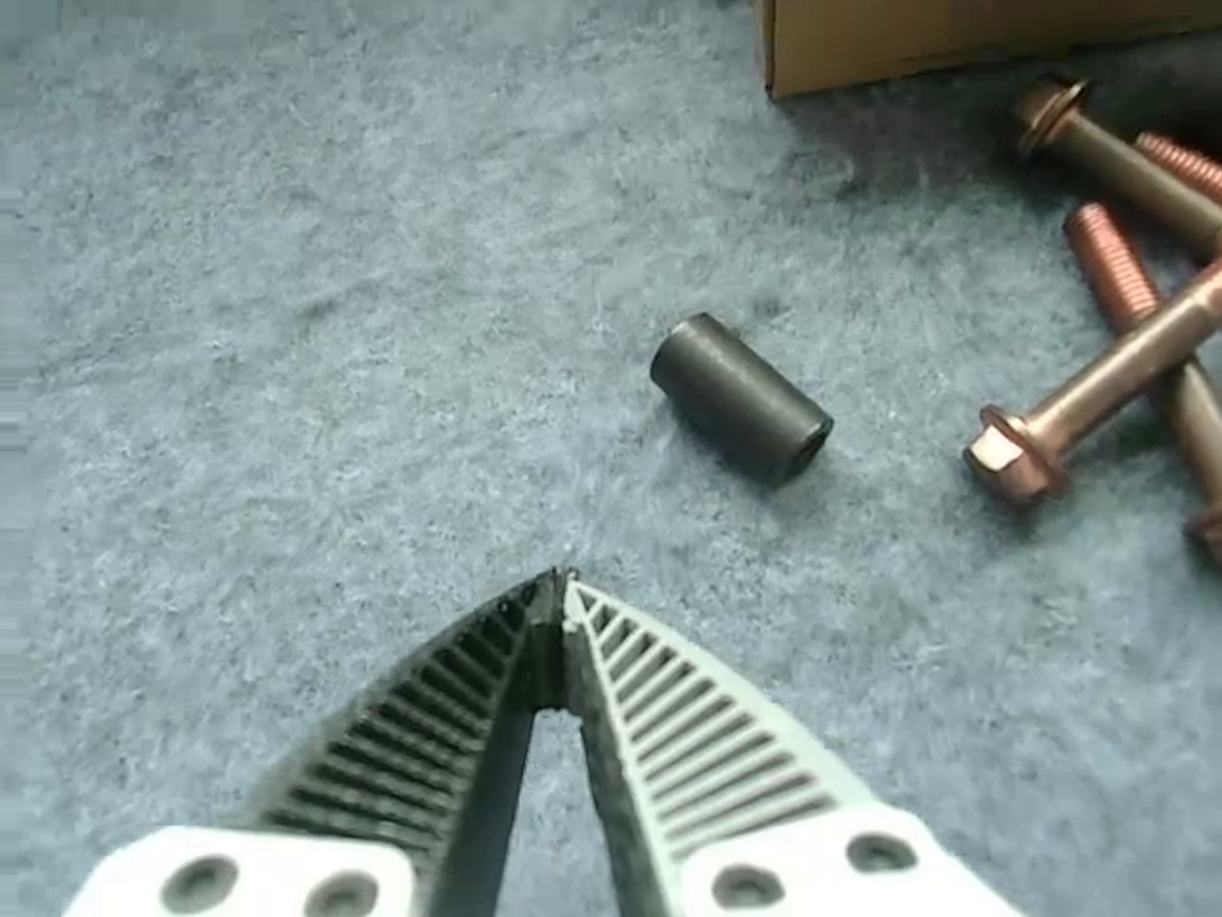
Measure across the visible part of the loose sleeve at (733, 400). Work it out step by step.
True span ≈ 3.7 cm
Edges: (663, 340), (808, 464)
Span in pixels = sqrt((808 - 663)^2 + (464 - 340)^2) = 191 px
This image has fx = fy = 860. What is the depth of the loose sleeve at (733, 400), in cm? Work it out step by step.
Distance from the camera = focal length * true span / span in pixels = 860 * 3.7 / 191 = 16.7 cm
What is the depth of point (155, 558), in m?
0.190
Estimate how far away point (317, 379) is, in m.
0.197
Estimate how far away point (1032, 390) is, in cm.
16.8
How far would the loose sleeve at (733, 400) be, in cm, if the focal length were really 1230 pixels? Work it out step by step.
Distance from the camera = focal length * true span / span in pixels = 1230 * 3.7 / 191 = 23.8 cm
